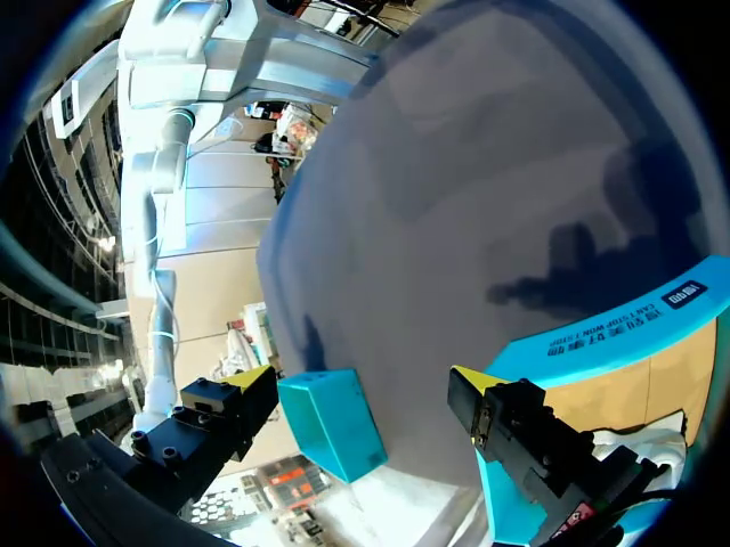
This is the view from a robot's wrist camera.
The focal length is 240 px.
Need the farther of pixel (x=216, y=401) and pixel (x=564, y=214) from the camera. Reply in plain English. Between pixel (x=216, y=401) and pixel (x=564, y=214), the more distant from the lens is pixel (x=564, y=214).
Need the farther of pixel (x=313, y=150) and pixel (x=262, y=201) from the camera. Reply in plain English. Between pixel (x=313, y=150) and pixel (x=262, y=201), the more distant from the lens is pixel (x=262, y=201).
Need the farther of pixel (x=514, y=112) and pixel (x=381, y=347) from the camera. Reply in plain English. Between pixel (x=514, y=112) and pixel (x=381, y=347), the more distant from the lens is pixel (x=381, y=347).
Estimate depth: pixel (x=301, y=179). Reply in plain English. The z-distance from the camera to pixel (x=301, y=179) is 711 mm.
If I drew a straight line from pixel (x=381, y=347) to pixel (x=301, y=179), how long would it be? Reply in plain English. A straight line from pixel (x=381, y=347) to pixel (x=301, y=179) would be 562 mm long.
